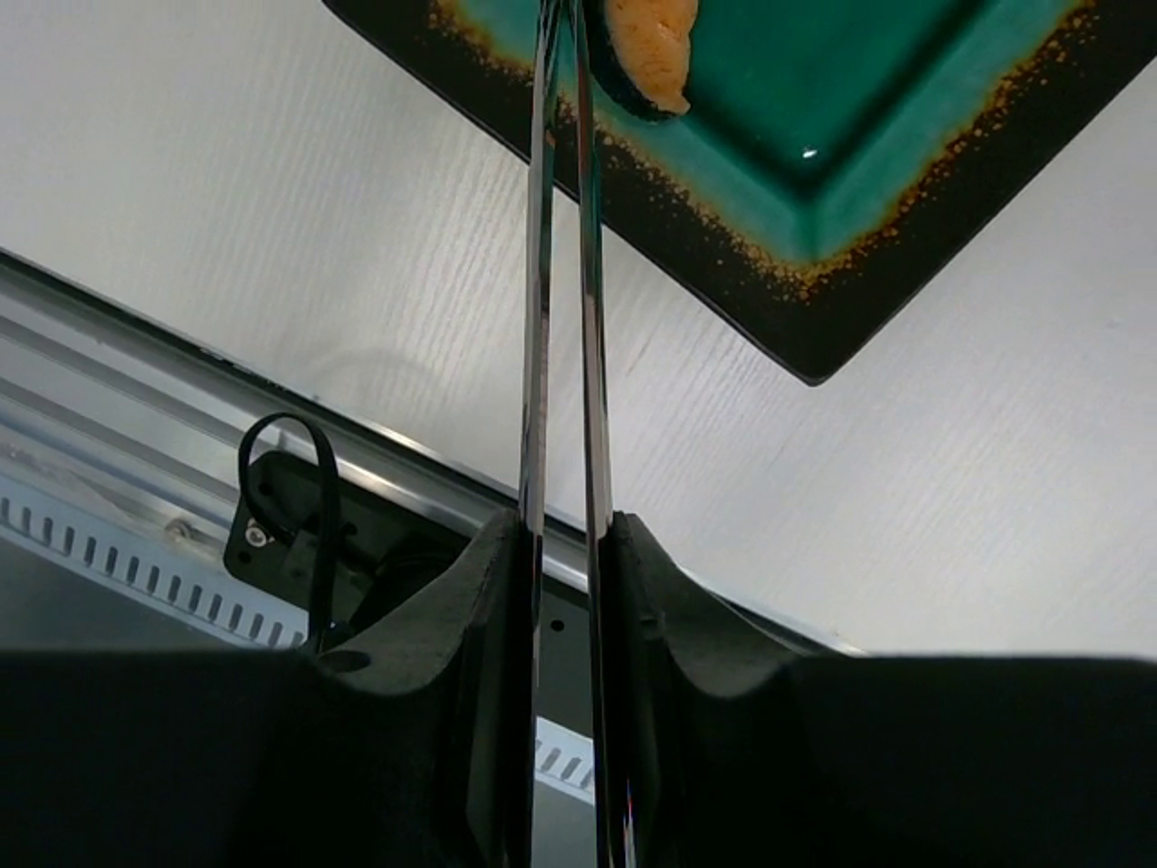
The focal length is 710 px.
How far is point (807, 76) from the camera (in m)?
0.217
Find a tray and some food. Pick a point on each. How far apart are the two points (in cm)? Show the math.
Tray: pixel (854, 136), depth ~ 22.1 cm
Food: pixel (640, 37), depth ~ 20.5 cm
Difference in the image plane ~ 7.2 cm
Depth difference = 22.1 - 20.5 = 1.6 cm
Distance = sqrt(difference in the image plane**2 + depth difference**2) = sqrt(7.2**2 + 1.6**2) = 7.4 cm
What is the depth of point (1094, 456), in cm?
26.4
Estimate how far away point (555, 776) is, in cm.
35.9
